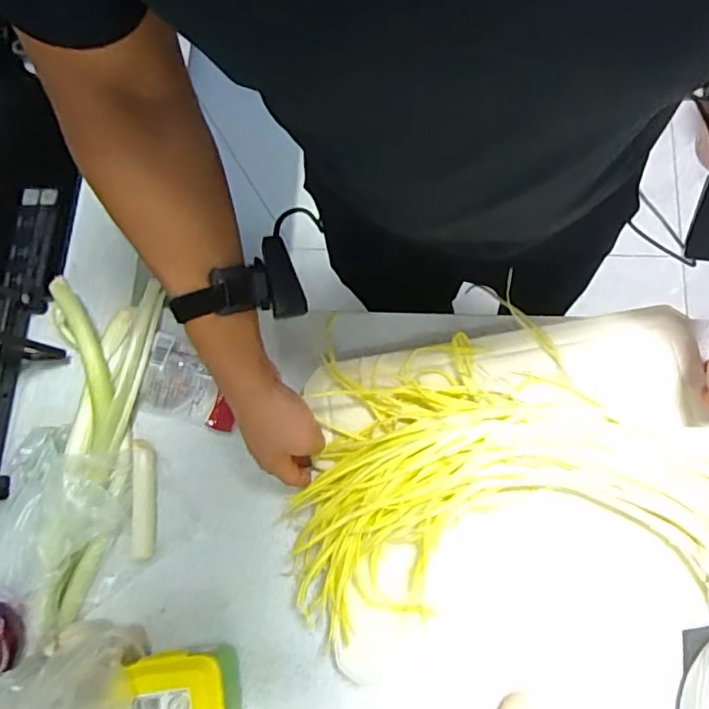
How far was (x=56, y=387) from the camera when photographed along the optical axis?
0.669m

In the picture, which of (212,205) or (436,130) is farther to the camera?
(212,205)

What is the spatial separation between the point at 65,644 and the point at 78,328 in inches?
12.08

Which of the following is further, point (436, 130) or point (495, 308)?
point (495, 308)

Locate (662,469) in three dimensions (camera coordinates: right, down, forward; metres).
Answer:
(0.289, 0.109, 0.472)

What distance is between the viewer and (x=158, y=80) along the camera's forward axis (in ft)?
1.263

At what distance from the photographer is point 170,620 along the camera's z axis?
1.905 ft

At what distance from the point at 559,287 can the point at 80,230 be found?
61.1cm

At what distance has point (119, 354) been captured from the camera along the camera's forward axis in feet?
2.055

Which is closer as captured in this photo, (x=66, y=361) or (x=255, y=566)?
(x=255, y=566)

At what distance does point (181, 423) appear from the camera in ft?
2.013

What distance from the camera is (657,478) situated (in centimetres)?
46.5

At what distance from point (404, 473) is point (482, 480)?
2.79 inches

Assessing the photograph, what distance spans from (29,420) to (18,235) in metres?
0.216

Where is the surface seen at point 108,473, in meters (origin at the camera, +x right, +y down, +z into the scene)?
(-0.248, 0.123, 0.604)

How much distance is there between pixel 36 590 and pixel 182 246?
37.8cm

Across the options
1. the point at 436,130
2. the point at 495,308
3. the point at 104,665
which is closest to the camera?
the point at 436,130

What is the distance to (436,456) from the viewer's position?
18.58 inches

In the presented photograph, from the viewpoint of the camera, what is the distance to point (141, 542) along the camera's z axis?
0.593m

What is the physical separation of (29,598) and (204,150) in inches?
17.71

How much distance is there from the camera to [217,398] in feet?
2.001

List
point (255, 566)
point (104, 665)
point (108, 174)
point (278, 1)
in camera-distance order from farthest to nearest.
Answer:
point (255, 566) → point (104, 665) → point (108, 174) → point (278, 1)

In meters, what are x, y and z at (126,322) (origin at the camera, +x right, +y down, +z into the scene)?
(-0.242, -0.034, 0.634)
